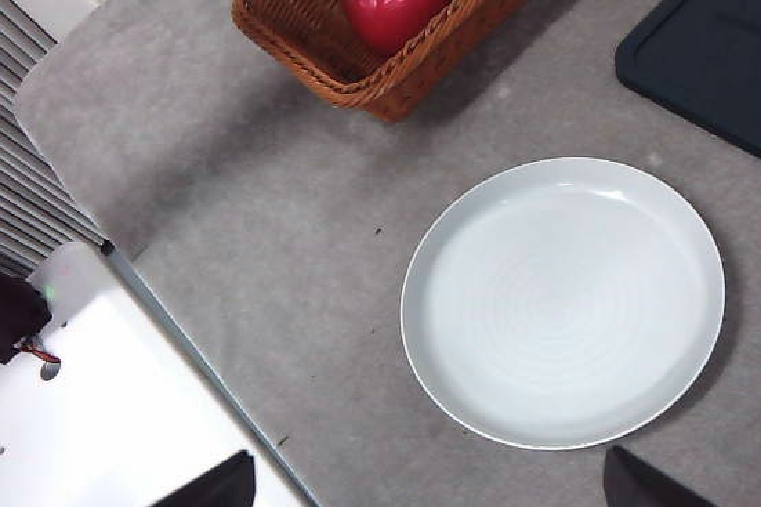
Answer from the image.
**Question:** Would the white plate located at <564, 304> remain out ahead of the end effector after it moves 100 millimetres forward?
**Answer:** yes

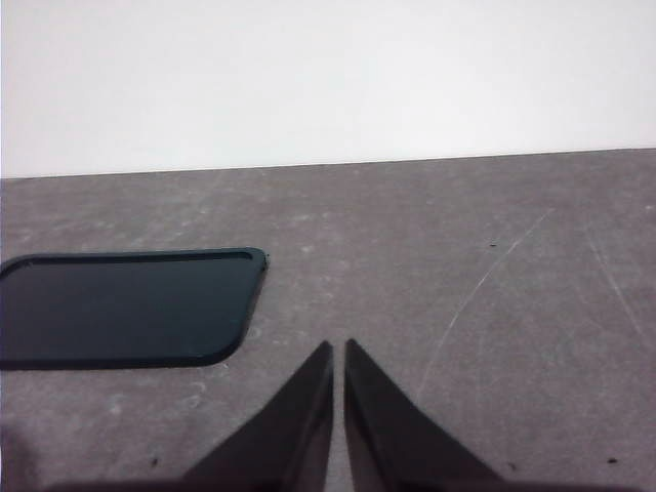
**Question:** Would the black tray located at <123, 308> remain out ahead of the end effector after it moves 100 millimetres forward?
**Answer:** yes

